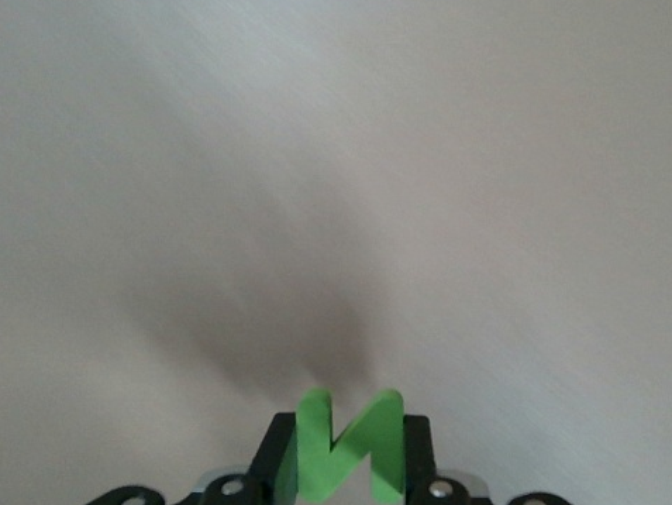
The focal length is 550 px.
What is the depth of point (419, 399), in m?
0.186
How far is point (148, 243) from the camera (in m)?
0.172
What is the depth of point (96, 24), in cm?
16.3
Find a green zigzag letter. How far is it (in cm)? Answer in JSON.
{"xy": [328, 460], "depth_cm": 14.2}
